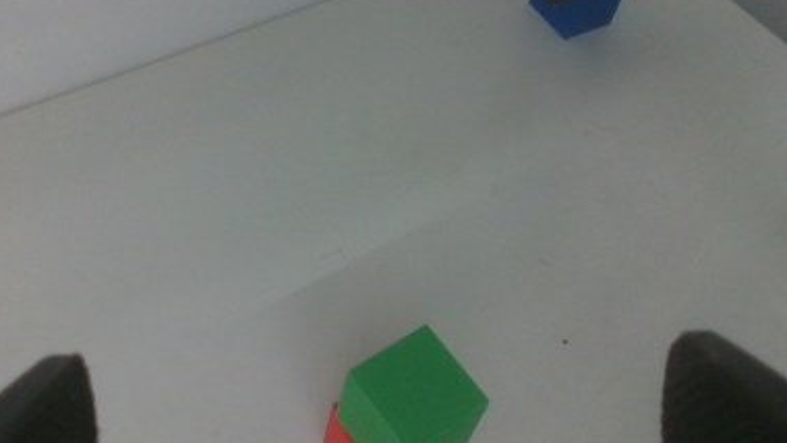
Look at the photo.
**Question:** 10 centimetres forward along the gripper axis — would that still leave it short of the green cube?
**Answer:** yes

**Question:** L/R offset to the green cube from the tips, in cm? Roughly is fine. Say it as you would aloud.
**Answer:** right two centimetres

